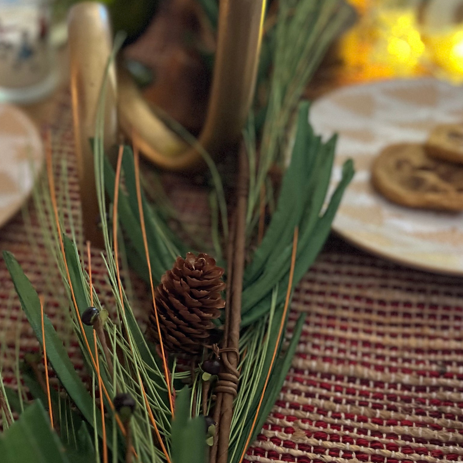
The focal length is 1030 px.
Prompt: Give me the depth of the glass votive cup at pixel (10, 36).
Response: 66.2 cm

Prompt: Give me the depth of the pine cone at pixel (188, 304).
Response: 44.3 cm

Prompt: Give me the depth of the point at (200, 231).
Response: 56.9 cm

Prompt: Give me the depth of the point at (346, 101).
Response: 62.9 cm

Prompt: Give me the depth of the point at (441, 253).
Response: 53.2 cm

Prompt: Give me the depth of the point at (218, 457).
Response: 42.9 cm

